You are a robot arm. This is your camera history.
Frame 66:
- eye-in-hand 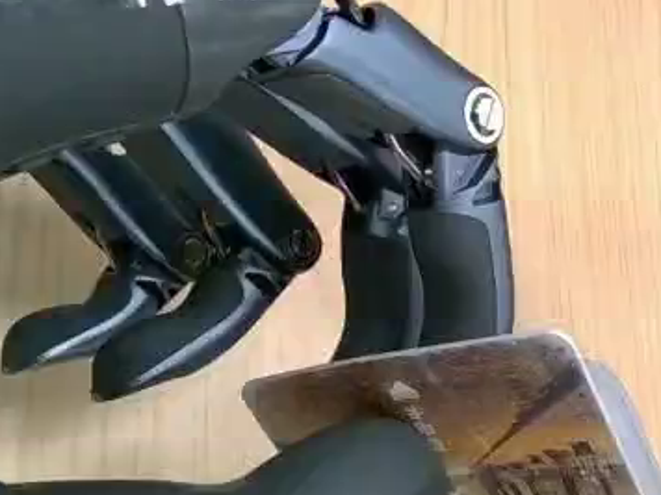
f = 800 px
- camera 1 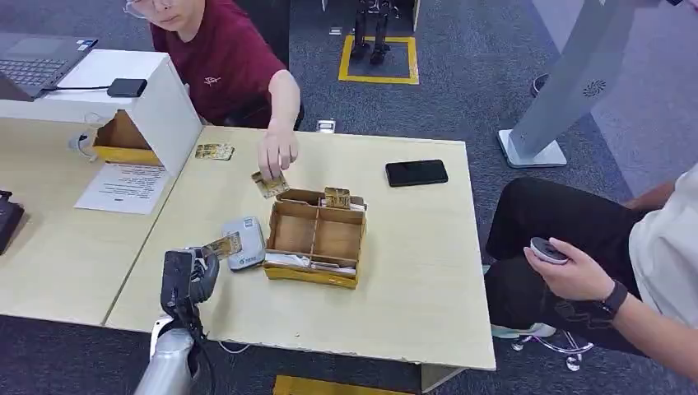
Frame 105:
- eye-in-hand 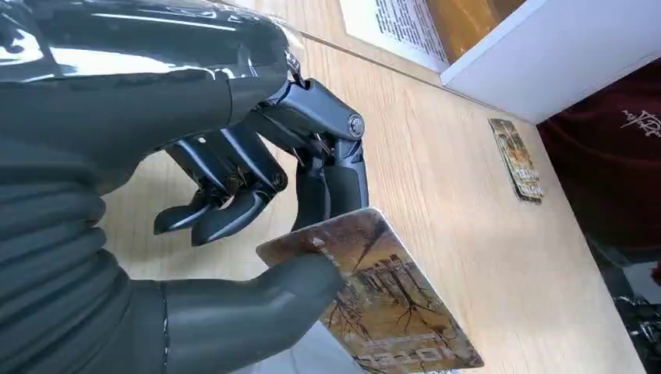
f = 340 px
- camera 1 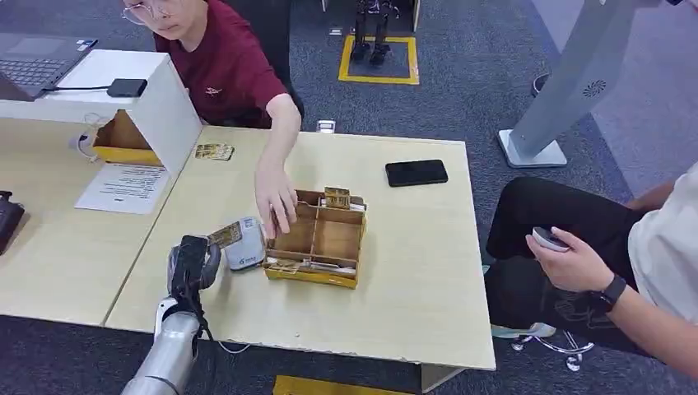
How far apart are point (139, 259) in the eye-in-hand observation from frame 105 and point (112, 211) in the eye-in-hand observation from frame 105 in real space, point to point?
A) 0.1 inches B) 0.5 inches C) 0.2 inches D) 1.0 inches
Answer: D)
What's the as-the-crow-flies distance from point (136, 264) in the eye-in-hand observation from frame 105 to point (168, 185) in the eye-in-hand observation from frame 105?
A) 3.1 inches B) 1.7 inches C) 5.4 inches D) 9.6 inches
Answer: B)
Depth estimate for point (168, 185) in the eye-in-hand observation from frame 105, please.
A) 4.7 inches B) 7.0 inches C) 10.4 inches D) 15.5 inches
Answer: B)
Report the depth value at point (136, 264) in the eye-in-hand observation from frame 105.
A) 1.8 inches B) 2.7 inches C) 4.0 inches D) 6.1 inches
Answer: D)
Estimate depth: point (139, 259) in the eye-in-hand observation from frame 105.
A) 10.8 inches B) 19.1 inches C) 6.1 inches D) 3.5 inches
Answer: C)
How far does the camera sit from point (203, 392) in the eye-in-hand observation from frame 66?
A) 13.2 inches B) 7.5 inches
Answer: B)
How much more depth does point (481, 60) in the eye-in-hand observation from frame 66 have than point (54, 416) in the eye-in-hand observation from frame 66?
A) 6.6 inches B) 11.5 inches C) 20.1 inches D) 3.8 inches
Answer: D)
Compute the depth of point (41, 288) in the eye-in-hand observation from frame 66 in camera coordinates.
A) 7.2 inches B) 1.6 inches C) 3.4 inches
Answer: A)
